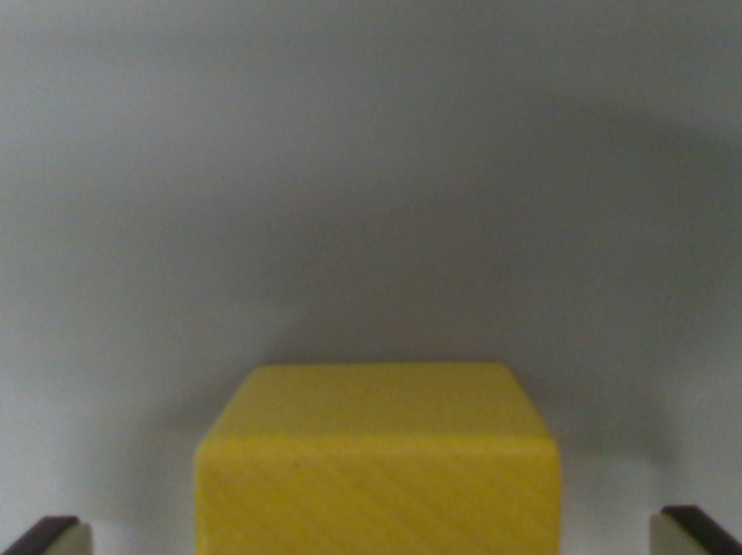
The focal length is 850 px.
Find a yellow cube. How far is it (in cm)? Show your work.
Position in the image: (336, 457)
Edge pixels: (196, 459), (557, 459)
Size in the image = 557 − 196 = 361 px
Real size ≈ 4.2 cm
Depth = focal length × real size / size in the image = 850 × 4.2 / 361 = 9.9 cm
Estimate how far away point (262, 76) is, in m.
0.14
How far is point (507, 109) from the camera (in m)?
0.14
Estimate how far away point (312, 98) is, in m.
0.14
